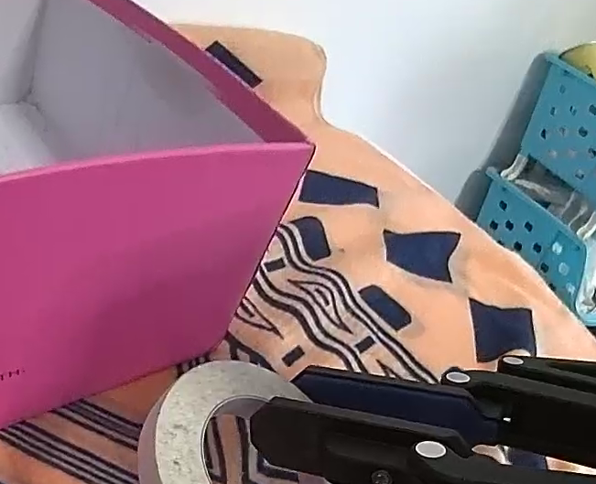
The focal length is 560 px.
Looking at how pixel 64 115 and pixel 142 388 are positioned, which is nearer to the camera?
pixel 142 388

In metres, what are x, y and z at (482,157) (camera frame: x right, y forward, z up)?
(0.291, 0.869, 0.146)

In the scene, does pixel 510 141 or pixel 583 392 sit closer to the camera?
pixel 583 392

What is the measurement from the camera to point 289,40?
0.485 meters

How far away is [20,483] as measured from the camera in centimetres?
15.8

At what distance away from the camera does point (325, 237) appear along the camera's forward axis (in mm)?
342

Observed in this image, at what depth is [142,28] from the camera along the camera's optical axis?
0.812 feet

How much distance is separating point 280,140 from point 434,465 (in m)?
0.125

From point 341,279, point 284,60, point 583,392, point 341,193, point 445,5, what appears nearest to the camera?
point 583,392

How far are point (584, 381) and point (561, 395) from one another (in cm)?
1.4

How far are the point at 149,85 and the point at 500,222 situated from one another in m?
0.729

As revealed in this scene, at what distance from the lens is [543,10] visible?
0.705 m

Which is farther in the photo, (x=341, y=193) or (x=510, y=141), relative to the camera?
(x=510, y=141)

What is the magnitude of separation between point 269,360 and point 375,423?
0.122m

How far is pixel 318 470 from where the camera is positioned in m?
0.132

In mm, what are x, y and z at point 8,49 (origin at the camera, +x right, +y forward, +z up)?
(-175, 314, 134)

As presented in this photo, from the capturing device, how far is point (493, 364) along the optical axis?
0.994 feet

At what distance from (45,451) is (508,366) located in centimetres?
15.7

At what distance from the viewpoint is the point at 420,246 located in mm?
373

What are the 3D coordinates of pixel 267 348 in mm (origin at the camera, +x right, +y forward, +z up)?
(-13, 248, -47)

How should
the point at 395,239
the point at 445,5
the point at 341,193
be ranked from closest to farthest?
the point at 395,239 < the point at 341,193 < the point at 445,5

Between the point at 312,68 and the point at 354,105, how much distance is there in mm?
125

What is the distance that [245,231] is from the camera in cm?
19.5
